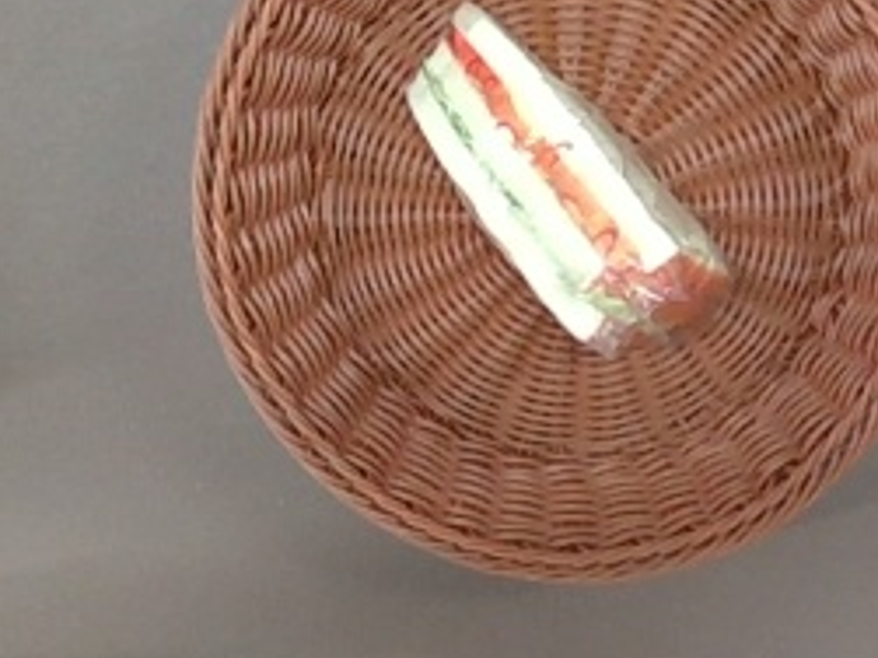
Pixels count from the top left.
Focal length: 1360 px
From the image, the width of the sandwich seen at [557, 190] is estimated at 2.3 inches.
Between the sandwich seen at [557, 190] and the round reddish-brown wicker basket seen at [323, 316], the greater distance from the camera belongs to the round reddish-brown wicker basket.
